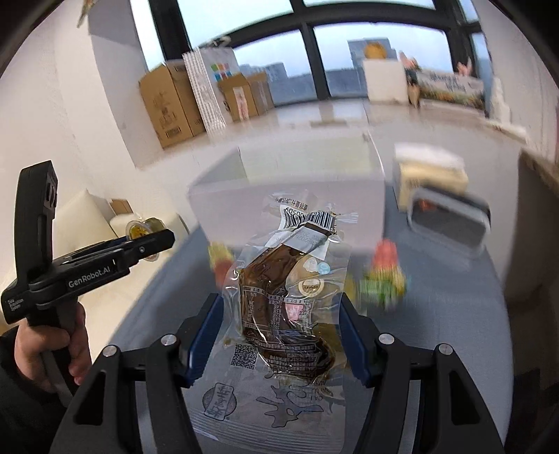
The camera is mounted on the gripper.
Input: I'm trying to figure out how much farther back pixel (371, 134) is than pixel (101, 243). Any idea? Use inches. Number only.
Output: 9.3
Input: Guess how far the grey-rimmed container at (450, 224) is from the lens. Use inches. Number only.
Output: 10.3
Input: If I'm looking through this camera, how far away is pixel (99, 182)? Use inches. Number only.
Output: 37.1
